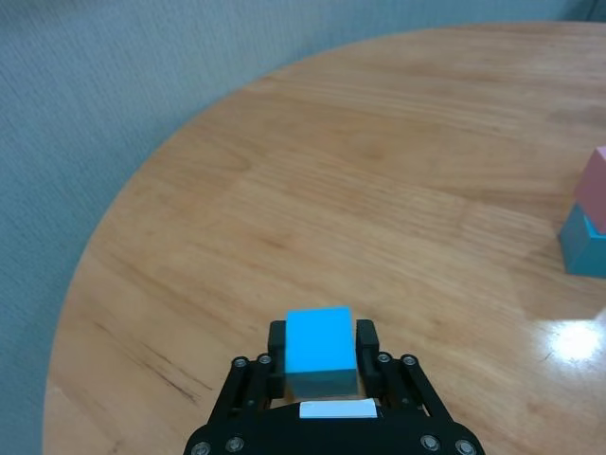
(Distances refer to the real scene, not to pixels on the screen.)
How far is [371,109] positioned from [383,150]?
0.064 m

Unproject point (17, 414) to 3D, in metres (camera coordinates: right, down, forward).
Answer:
(-0.321, 0.209, 0.421)

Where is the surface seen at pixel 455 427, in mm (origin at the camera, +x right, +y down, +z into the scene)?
(42, 52, 98)

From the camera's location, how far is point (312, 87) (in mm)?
386

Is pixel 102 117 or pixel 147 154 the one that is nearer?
pixel 102 117

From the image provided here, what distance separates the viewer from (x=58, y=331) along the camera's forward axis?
8.86 inches

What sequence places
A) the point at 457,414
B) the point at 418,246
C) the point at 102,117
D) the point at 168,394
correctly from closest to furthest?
the point at 457,414 < the point at 168,394 < the point at 418,246 < the point at 102,117

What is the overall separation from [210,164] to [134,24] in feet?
0.448

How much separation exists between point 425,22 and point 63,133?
0.537 meters

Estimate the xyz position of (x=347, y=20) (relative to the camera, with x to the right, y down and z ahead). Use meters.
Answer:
(0.062, -0.269, 0.471)

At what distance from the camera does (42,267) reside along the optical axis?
14.31 inches

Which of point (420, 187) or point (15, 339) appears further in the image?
point (15, 339)

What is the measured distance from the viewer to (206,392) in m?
0.186

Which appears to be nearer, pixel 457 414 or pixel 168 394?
pixel 457 414

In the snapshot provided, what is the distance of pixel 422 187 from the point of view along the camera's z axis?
0.261 metres

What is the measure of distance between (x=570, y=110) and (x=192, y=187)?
30.9cm

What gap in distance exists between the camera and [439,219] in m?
0.239

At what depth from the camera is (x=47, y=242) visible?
0.355 meters

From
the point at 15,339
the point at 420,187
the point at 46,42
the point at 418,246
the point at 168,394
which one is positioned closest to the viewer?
the point at 168,394

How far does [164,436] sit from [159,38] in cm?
32.3

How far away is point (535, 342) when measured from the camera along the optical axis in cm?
17.7

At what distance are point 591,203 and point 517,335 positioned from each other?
7.4 cm

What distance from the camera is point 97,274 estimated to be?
25.3 centimetres
